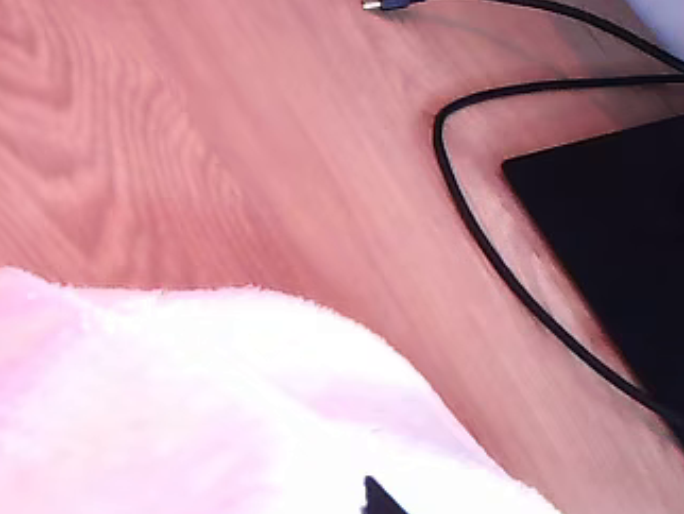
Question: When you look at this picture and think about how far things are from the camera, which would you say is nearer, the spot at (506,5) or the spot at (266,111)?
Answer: the spot at (266,111)

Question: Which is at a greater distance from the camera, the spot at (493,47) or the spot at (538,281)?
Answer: the spot at (493,47)

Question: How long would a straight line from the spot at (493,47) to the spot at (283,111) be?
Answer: around 0.124 meters

